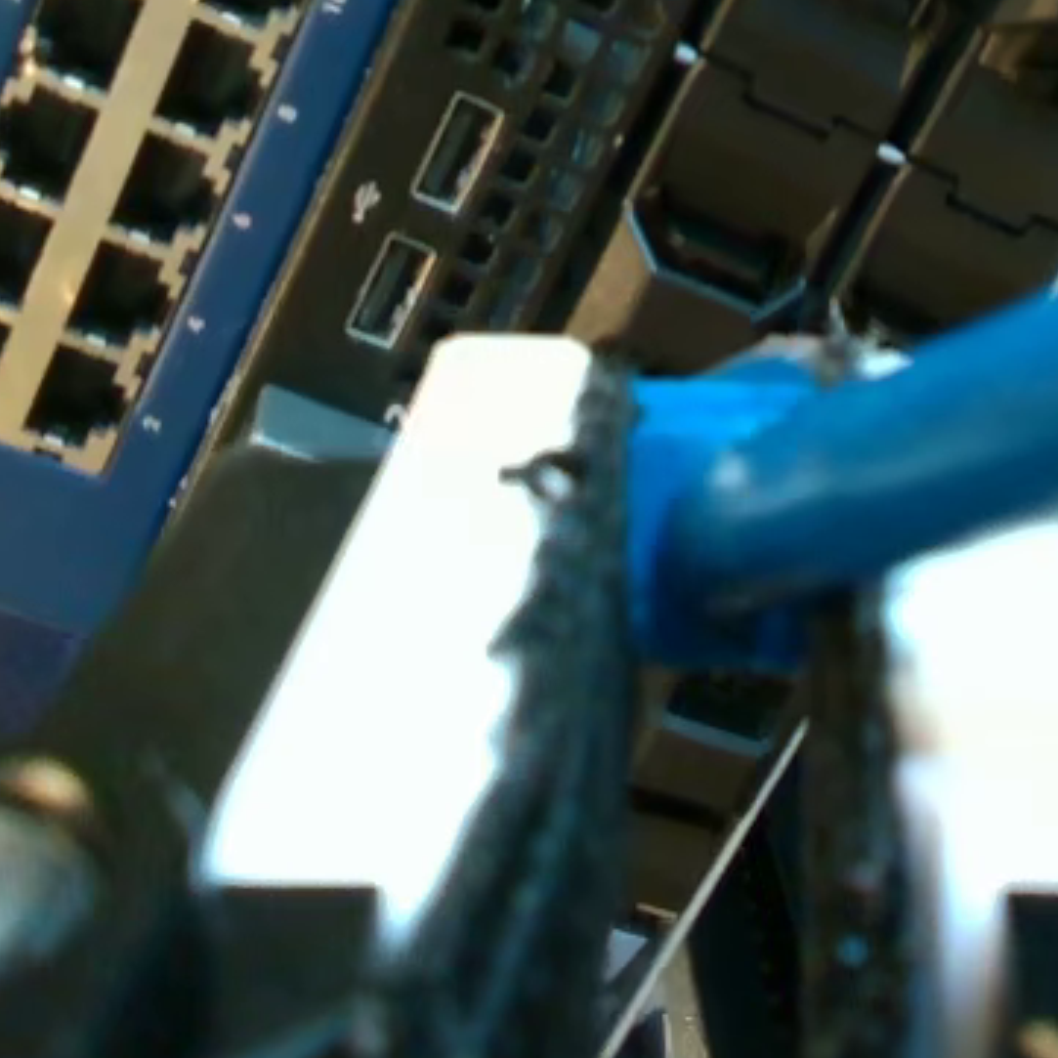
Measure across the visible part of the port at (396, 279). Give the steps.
True span: about 1.4 cm
Edge pixels: (366, 340), (415, 243)
Apparent span = sqrt((415 - 366)^2 + (340 - 243)^2) = 109 px
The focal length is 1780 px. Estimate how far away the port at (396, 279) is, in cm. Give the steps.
Distance from the camera = focal length * true span / apparent span = 1780 * 1.4 / 109 = 22.9 cm
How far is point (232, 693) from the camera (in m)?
0.075
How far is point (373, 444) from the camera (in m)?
0.225
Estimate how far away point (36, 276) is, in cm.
22.0
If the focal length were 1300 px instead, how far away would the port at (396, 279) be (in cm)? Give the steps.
Distance from the camera = focal length * true span / apparent span = 1300 * 1.4 / 109 = 16.7 cm
